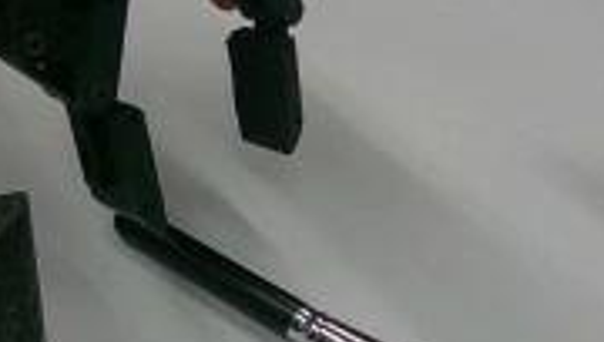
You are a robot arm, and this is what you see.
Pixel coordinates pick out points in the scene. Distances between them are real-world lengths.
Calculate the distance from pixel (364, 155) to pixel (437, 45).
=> 0.104 meters
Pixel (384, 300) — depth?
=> 0.241 meters
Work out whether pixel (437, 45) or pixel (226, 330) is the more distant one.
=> pixel (437, 45)
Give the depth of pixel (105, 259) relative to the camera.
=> 0.245 meters
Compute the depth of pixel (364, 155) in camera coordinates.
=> 0.298 meters
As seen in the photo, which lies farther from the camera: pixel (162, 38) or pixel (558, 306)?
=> pixel (162, 38)
